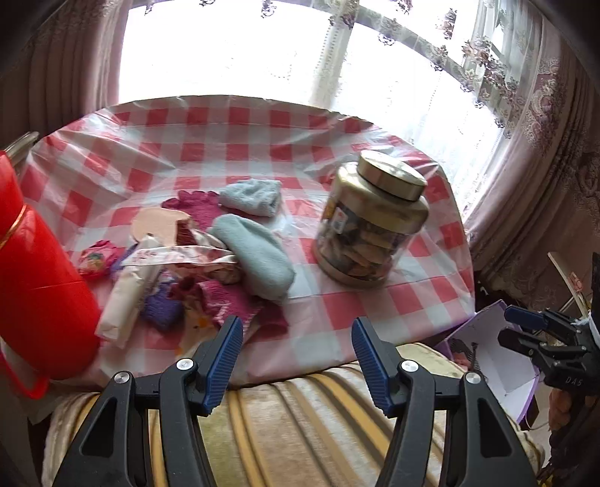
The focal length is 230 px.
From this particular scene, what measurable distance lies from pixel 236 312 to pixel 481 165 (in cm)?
137.1

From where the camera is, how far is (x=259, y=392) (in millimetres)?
182

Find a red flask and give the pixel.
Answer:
(36,270)

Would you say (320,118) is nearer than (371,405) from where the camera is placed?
No

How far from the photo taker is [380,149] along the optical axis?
0.537 m

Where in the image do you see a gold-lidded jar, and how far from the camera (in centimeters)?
[371, 225], 26.0 centimeters

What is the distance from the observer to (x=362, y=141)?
0.580 metres

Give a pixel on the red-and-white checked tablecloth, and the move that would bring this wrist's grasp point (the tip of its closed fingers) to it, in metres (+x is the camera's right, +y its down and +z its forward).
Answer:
[375,300], offset (0.116, 0.026, 0.190)

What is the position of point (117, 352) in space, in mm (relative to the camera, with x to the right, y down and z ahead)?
(-196, 103, 182)

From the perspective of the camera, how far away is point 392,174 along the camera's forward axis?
231 mm

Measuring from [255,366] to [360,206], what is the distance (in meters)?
0.209

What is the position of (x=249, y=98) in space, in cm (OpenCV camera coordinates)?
(-12.4, -43.5, 50.8)

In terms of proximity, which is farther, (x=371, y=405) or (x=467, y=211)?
(x=467, y=211)

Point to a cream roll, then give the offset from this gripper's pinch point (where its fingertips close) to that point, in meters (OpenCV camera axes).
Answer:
(126, 296), offset (-0.177, 0.005, 0.061)

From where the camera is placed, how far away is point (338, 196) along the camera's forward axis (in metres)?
0.273

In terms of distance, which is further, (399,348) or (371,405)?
(399,348)

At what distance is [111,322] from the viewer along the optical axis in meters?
0.171

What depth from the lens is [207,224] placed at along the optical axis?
0.340 meters

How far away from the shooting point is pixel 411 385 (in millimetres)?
64

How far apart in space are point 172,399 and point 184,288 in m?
0.160

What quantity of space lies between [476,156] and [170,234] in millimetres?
1324
